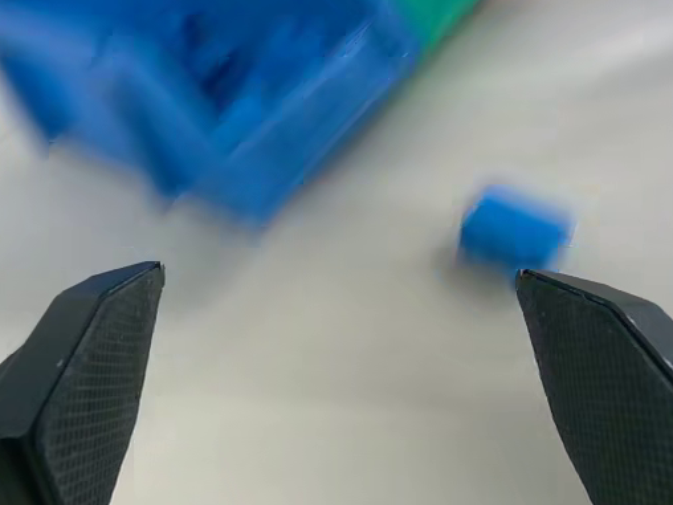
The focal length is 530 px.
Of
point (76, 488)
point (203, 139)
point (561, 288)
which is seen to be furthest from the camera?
point (203, 139)

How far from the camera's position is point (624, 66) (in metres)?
0.25

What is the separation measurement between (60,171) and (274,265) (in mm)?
134

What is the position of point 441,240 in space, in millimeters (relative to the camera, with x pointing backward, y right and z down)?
(-187, 37, -4)

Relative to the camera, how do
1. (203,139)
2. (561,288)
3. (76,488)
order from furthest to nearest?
(203,139)
(561,288)
(76,488)

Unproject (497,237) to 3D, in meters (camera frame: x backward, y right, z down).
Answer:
(-0.177, 0.053, -0.005)

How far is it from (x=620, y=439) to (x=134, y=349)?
7.2cm

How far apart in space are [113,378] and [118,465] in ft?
0.04

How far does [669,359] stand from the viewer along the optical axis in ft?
0.22

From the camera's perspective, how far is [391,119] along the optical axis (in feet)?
0.78

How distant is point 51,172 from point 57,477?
227mm

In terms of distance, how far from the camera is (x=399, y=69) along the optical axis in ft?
0.73

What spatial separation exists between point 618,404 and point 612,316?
0.01 metres

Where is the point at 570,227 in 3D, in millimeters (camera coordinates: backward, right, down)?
(-178, 77, -8)

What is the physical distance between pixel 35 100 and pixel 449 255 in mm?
210

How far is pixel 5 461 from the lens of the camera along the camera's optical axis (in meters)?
0.06

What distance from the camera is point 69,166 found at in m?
0.25

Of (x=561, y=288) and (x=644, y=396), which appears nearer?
(x=644, y=396)

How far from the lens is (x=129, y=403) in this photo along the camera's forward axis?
0.08 m

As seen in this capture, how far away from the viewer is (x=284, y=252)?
194mm

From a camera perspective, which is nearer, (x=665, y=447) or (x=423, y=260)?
(x=665, y=447)

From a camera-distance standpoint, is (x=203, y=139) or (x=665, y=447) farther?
(x=203, y=139)

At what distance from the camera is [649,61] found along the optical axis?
246 millimetres
